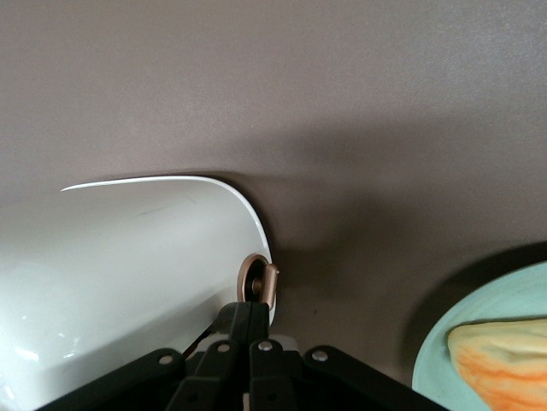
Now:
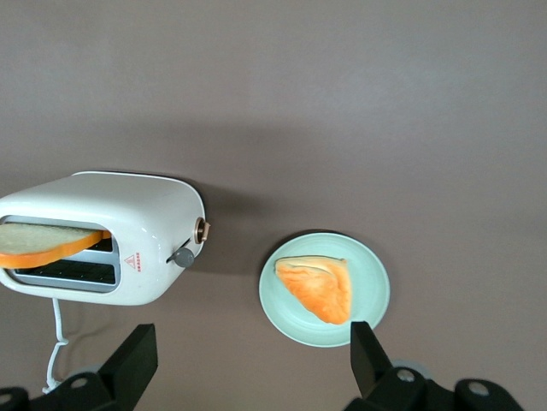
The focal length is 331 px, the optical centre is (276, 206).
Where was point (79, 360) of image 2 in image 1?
out of view
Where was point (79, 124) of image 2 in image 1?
[54, 118]
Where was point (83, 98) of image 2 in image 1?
[47, 73]
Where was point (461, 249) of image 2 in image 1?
out of view
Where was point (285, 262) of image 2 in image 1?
[481, 340]
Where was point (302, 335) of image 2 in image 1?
out of view
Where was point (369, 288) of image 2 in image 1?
out of view
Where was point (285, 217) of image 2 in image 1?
[457, 223]
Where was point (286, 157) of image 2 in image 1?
[439, 60]
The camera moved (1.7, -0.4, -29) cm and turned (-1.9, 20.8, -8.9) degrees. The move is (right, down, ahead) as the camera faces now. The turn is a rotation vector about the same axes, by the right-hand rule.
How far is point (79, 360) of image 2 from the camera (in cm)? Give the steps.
Same point in image 1: out of view, so can't triangulate
Estimated depth ≈ 62.4 cm
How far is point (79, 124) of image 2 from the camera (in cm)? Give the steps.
Same point in image 1: (54, 118)
Lens distortion: small
Corrected for the turn = (54, 118) rotated by (1.9, -20.8, 8.9) degrees = (-167, 6)
Disparity in x = -167 - 79 = -246 px
Pixels from centre = -167 - 276 = -443 px
Depth = (focal length × move right - pixels from centre × move ahead) / disparity = (331 × 1.7 - (-443) × (-29)) / (-246) = (562.7 - 12847) / (-246) = -12284.3 / (-246) = 49.9 cm
